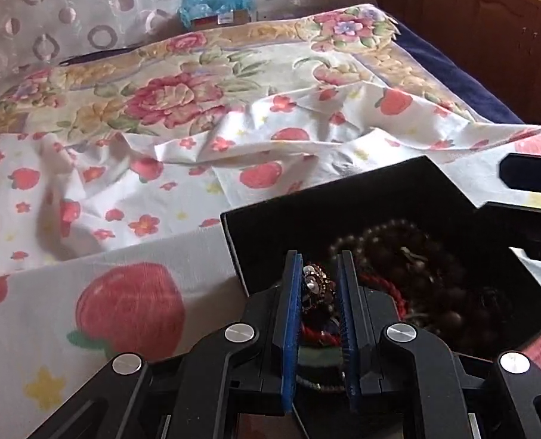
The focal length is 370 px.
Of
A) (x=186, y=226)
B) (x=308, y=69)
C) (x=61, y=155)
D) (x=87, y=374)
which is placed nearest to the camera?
(x=87, y=374)

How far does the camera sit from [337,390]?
164 mm

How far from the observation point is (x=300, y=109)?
82.6 centimetres

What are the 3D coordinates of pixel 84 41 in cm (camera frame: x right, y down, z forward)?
(-101.4, -88.4, 159.1)

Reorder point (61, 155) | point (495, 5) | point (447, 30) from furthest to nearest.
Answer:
1. point (447, 30)
2. point (495, 5)
3. point (61, 155)

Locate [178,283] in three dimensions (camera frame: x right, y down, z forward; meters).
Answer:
(-0.059, 0.042, 0.228)

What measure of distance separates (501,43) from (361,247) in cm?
148.8

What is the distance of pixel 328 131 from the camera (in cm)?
74.4

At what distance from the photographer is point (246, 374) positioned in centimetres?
7.7

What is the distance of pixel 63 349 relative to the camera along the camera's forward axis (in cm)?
19.8

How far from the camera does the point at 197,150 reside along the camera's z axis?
2.423 ft

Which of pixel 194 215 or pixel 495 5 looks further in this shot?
pixel 495 5

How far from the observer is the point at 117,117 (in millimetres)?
875

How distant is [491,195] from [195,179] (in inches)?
21.00

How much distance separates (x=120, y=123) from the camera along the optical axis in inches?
33.64

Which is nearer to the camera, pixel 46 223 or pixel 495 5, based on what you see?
pixel 46 223

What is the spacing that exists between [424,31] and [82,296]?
1.944 meters

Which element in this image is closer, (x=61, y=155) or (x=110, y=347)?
(x=110, y=347)

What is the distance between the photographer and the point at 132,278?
232 mm

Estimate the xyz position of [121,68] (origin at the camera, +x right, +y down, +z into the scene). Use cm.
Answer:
(-49.9, -46.7, 105.1)

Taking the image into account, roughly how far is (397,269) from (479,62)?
62.34 inches

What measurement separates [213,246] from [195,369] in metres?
0.174

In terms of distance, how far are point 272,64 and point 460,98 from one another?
544 mm
